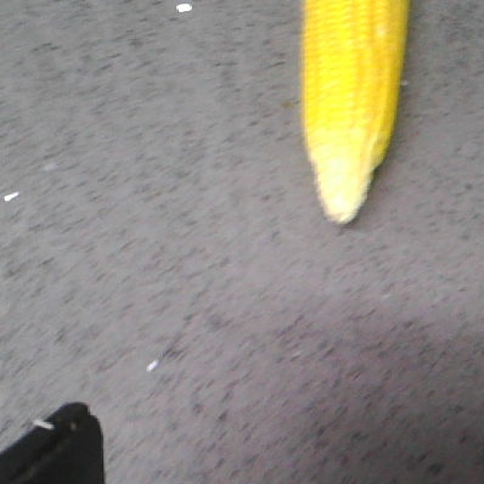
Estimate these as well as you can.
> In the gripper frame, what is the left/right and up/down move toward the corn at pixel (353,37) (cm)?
Shift 2.5 cm right and 7.7 cm up.
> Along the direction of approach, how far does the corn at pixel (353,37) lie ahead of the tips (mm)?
198 mm from the fingertips.
